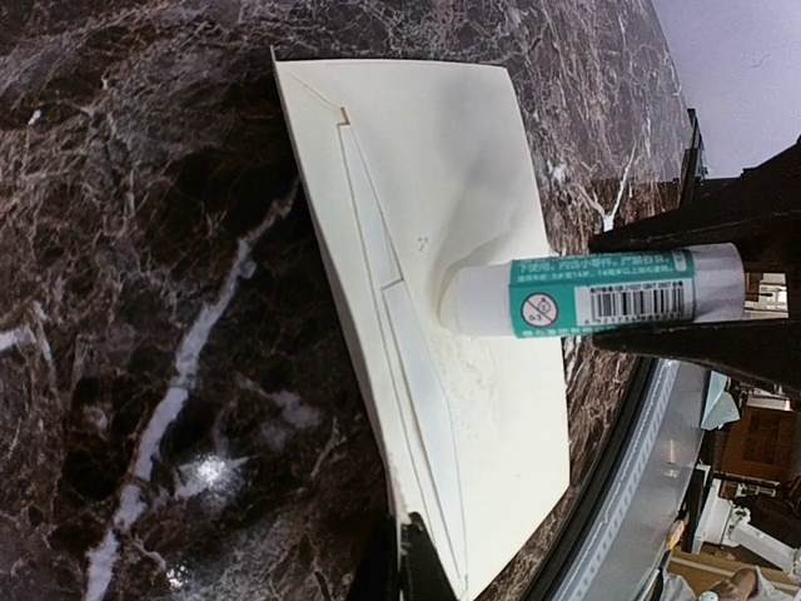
Input: If x-coordinates increased from the right edge toward the left edge, would the teal-and-white glue stick at [588, 294] have a higher x-coordinate than the envelope at [413, 147]?
(a) no
(b) yes
Output: a
Input: If I'm facing the camera, should I look to my right or left of the teal-and-white glue stick at [588, 294] to find the envelope at [413, 147]?
(a) left
(b) right
Output: b
Input: Starting a slow upward pan at the bottom of the picture, which would a viewer see before the other: the envelope at [413, 147] or the teal-and-white glue stick at [588, 294]?
(a) the envelope
(b) the teal-and-white glue stick
Output: b
